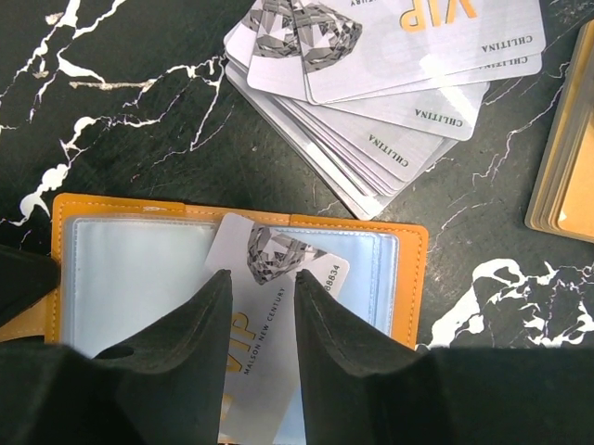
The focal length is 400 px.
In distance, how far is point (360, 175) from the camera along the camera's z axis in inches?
6.32

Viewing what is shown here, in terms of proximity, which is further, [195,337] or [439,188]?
[439,188]

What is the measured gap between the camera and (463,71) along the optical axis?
5.91 inches

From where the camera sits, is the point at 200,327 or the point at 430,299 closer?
the point at 200,327

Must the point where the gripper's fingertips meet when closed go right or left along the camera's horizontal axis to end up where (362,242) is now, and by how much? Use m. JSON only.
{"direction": "right", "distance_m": 0.039}

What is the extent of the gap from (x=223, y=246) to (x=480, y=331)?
0.384ft

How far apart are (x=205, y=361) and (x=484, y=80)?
138 mm

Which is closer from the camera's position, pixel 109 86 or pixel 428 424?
pixel 428 424

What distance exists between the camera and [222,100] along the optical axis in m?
0.167

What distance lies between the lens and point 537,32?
5.90 inches

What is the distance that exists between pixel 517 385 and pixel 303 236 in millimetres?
133

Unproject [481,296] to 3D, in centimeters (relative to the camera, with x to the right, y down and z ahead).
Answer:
(7.9, 3.2, 17.8)

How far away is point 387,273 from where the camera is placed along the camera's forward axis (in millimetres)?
169

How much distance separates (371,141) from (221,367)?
3.80 inches

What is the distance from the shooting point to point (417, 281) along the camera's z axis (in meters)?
0.173

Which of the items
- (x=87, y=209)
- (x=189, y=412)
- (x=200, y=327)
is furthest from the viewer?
(x=87, y=209)

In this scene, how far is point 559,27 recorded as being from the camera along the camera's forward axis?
0.562ft

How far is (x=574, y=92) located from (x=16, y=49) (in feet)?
0.755

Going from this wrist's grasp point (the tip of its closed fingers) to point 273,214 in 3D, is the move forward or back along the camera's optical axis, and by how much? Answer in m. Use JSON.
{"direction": "forward", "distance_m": 0.020}

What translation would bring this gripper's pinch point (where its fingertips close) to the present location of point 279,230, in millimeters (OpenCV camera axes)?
(6, -17, 15)

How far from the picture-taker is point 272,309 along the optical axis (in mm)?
160

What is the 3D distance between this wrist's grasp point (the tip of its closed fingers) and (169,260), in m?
0.039

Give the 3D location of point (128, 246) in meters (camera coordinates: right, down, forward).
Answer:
(-0.067, 0.009, 0.154)

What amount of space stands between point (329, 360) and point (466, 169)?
0.434ft

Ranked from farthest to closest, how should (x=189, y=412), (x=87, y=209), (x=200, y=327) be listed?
1. (x=87, y=209)
2. (x=200, y=327)
3. (x=189, y=412)

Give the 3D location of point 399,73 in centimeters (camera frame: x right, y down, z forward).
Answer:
(3.7, -5.4, 14.9)

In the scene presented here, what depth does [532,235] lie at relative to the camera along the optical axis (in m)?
0.177
